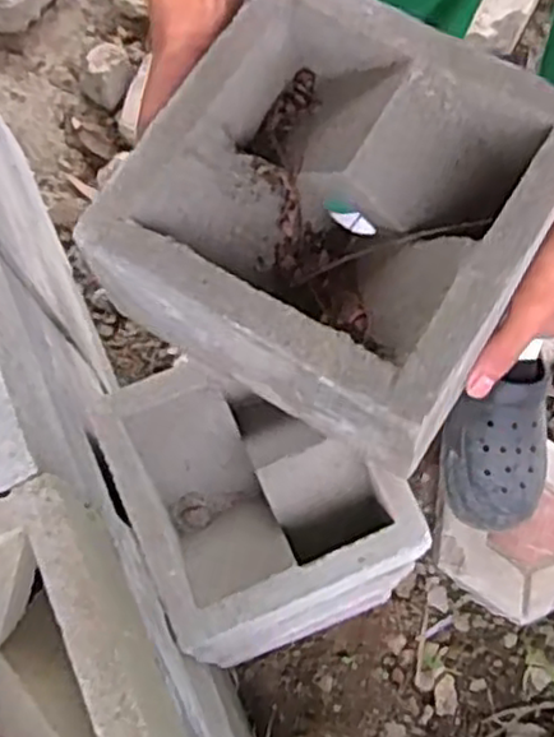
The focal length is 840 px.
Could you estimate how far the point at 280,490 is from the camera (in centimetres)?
62.1

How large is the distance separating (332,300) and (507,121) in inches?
5.18

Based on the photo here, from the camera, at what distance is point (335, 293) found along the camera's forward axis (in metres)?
0.456

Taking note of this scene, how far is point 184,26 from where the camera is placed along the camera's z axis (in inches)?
18.55

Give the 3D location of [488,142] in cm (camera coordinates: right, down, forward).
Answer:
(11.6, -12.4, 47.0)

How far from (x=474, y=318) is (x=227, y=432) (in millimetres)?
304

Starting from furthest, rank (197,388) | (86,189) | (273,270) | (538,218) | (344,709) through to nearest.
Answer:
(86,189) > (344,709) > (197,388) > (273,270) > (538,218)

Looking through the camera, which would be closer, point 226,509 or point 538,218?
point 538,218

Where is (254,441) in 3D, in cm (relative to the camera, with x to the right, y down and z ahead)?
(-1.7, 5.7, 64.8)

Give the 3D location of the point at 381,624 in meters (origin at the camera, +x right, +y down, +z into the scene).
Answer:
(0.119, 0.294, 0.941)

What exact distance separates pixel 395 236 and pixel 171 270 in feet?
0.395

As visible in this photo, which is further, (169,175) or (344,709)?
(344,709)

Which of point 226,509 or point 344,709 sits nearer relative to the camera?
point 226,509

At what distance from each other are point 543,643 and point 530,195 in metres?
0.680

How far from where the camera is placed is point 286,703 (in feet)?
2.953

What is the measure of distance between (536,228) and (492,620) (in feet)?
2.149

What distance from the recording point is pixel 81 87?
1.164m

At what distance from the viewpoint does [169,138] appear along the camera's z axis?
447mm

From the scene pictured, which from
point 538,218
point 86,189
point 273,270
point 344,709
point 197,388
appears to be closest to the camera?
point 538,218

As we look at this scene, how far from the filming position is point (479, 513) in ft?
2.822

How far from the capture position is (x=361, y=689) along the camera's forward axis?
910mm

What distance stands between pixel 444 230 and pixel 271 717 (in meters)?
0.646

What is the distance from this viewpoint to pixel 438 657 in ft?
3.034
